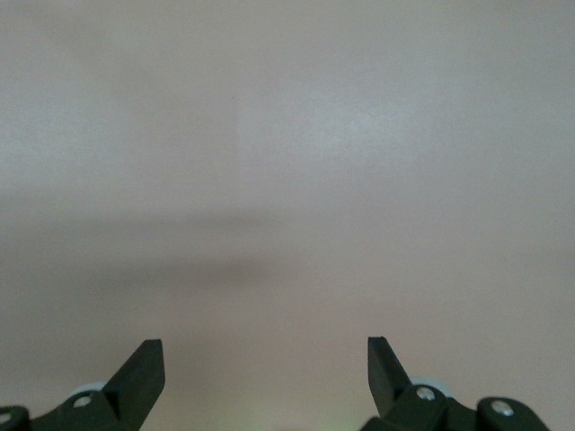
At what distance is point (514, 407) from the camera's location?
95 millimetres

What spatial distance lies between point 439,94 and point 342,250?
31.2cm

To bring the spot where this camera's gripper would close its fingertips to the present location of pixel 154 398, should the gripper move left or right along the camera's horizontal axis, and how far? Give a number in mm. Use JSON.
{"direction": "left", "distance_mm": 45}

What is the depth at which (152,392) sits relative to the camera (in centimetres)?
13.8

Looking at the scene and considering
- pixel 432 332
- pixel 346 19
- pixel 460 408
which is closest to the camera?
pixel 460 408

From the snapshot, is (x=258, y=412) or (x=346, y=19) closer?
(x=346, y=19)

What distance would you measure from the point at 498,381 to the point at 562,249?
10.91 inches

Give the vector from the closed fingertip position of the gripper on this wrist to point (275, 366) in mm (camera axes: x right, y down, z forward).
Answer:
(-17, 227, 498)

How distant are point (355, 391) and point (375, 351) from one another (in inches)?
24.01

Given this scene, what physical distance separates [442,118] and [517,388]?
536 millimetres

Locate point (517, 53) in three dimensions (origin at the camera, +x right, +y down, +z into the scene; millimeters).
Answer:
(376, -271, 570)

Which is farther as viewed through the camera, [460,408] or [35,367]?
[35,367]

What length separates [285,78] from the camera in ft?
1.90

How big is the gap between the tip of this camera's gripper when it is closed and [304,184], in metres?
0.46

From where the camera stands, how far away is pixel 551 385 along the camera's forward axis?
66.3cm

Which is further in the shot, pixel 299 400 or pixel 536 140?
pixel 299 400

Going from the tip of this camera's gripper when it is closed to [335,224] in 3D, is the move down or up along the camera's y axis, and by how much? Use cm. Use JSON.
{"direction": "up", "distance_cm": 4.6}

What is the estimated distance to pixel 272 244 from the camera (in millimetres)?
624

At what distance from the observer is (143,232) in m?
0.62

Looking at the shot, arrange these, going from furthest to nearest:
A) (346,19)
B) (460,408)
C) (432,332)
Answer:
(432,332) > (346,19) > (460,408)

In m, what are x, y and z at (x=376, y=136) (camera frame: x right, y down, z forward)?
(0.149, -0.137, 0.594)

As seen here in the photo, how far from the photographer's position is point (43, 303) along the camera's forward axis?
2.112 ft

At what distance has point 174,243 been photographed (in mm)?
626

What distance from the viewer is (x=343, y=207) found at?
61.3cm

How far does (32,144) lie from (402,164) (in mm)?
642

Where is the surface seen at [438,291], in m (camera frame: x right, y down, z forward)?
(0.274, 0.137, 0.635)

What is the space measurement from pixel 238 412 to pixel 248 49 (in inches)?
26.41
